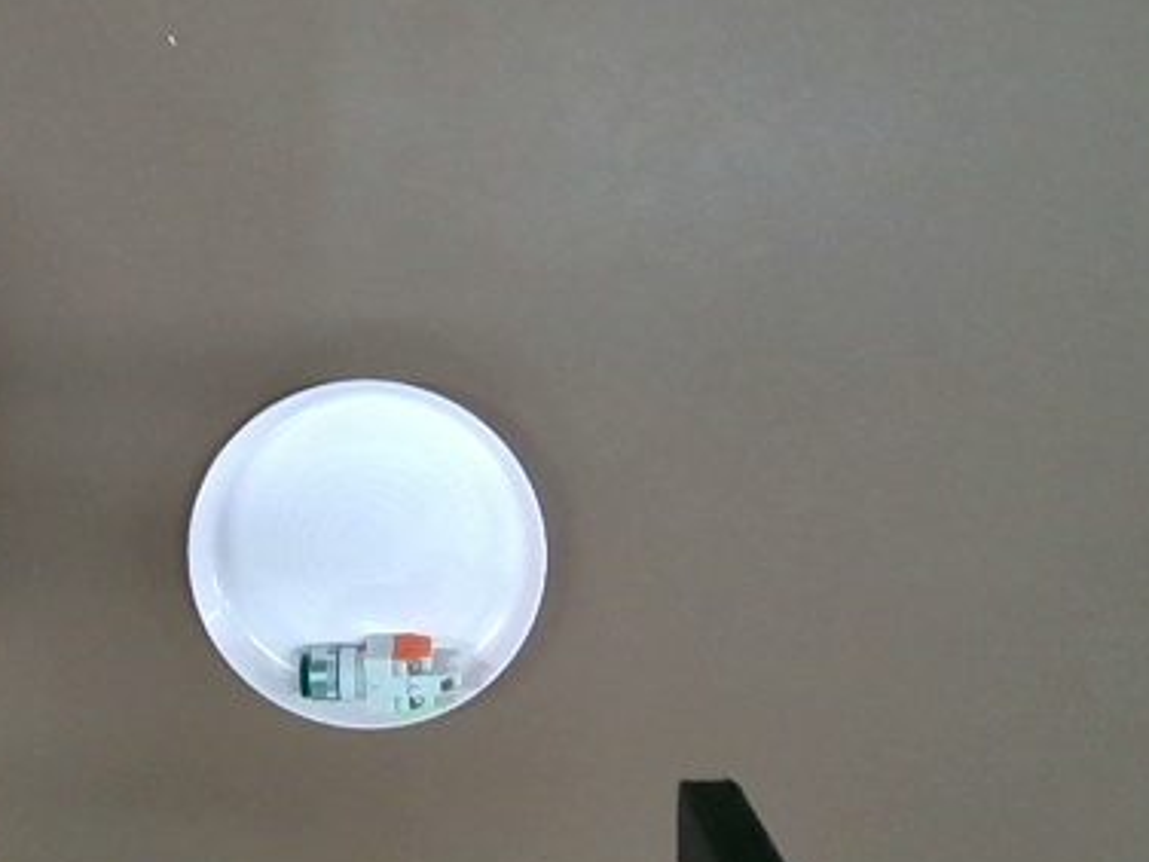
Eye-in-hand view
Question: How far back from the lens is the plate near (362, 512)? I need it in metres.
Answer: About 0.616 m

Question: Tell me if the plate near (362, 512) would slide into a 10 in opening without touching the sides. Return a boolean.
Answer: True

